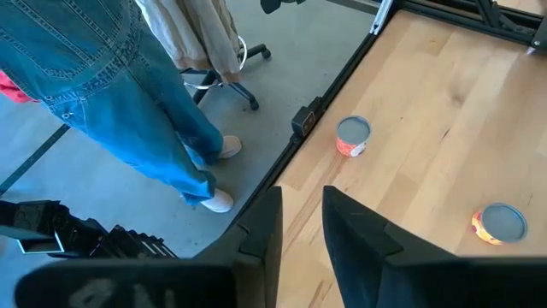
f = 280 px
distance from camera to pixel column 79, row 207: 154.3 centimeters
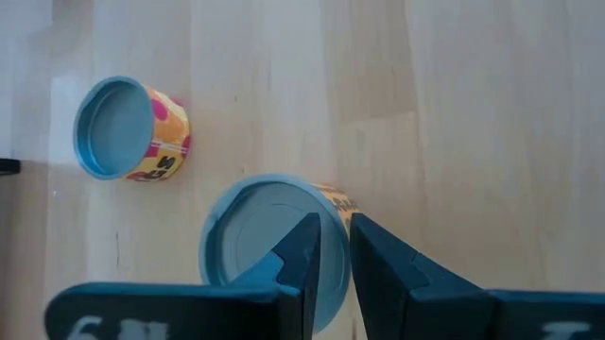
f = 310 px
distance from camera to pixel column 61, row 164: 24.2 centimeters
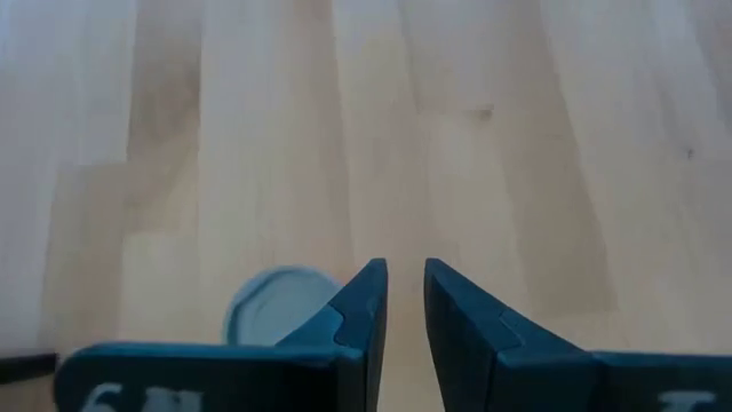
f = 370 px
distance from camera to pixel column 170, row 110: 24.6 centimeters
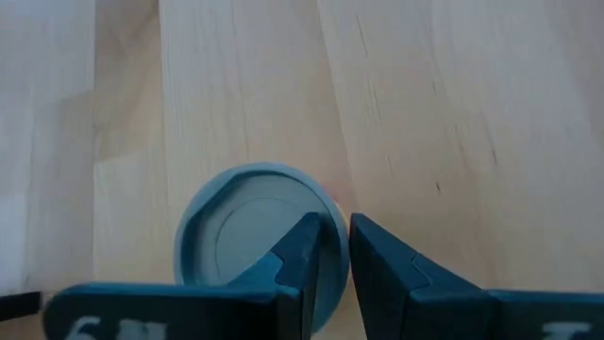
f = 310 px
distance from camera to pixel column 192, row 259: 11.6 centimeters
